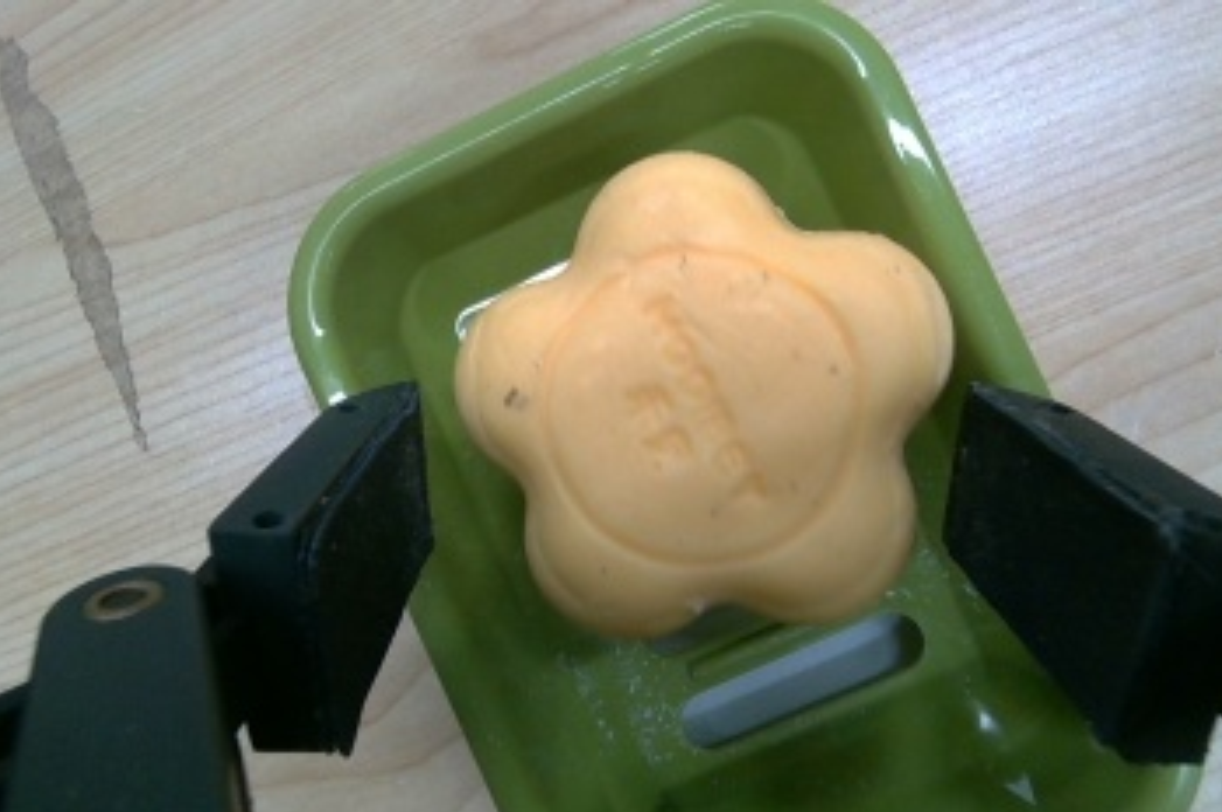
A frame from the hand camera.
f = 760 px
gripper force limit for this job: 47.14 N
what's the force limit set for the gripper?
the gripper force limit is 47.14 N.

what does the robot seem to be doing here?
picking up or placing a soap

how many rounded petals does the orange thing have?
five petals

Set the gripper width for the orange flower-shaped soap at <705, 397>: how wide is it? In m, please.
0.049 m

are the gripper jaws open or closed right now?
the jaws are open, with one on each side of the flower-shaped thing.

